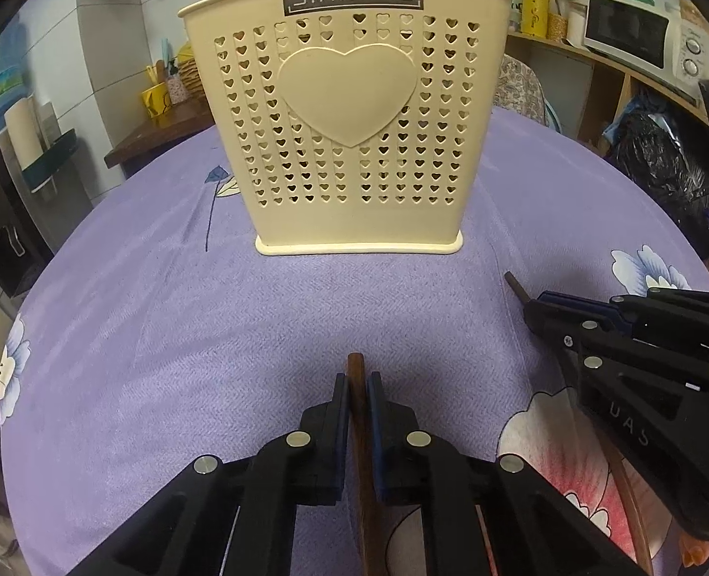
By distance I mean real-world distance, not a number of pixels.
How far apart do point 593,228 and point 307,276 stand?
23.7 centimetres

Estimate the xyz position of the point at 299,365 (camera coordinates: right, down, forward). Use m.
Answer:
(-0.026, 0.036, 0.134)

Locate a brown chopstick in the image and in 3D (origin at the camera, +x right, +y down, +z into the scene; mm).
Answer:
(364, 466), at (3, 68, 100)

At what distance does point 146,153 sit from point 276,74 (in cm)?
70.1

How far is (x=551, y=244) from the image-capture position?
18.1cm

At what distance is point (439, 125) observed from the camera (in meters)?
0.120

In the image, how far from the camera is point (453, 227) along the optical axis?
16.6 centimetres

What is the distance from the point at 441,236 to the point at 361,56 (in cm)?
11.1

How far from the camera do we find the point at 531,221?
19.8 cm

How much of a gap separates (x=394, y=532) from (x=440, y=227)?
0.507 feet

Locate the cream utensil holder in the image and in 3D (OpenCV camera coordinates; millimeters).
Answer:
(357, 140), at (1, -67, 125)

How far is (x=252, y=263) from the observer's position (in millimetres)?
180

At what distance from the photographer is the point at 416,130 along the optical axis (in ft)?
0.396

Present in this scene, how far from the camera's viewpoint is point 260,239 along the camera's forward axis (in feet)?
0.611

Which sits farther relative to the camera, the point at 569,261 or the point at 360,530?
the point at 569,261

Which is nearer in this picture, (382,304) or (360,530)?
(360,530)

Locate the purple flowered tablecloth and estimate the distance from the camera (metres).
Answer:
[162, 345], 0.143 metres

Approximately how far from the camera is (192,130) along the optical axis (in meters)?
0.532

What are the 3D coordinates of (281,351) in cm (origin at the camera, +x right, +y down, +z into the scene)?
(-3.5, 3.0, 13.9)

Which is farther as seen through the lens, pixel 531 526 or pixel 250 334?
pixel 250 334
